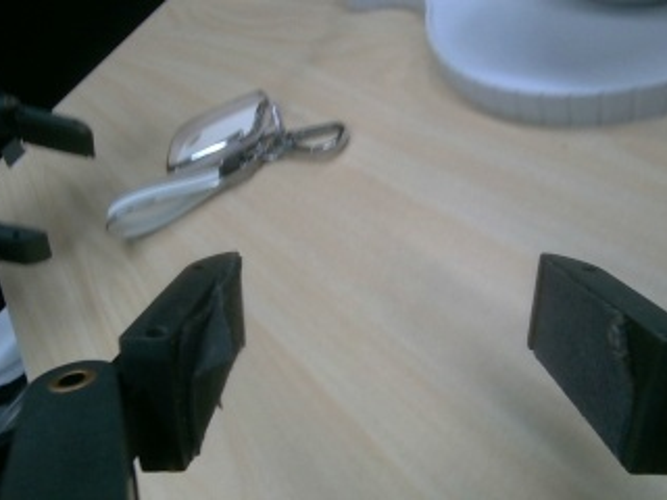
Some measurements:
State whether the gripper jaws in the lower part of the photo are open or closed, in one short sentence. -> The jaws are open, with a wide gap between them.
Estimate the distance between the camera and point [438, 440]. [metres] Round it. Just the number. -> 0.14
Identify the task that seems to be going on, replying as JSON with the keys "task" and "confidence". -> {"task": "possibly approaching a small item on a table to pick it up", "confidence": "low"}
Let me know the depth of the spot at pixel [221, 130]. [metres] Round it. Just the number. -> 0.26
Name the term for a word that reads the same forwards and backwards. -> A palindrome
Farther one, point [593, 434] or point [501, 80]? -> point [501, 80]
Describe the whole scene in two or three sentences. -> A pale wood-grain tabletop fills most of this slightly blurry view, with dark gripper parts along the left and lower edges. A small item with a shiny metal clip and a whitish strap lies toward the upper left. Part of a pale, rounded object with a ridged side shows at the upper right.
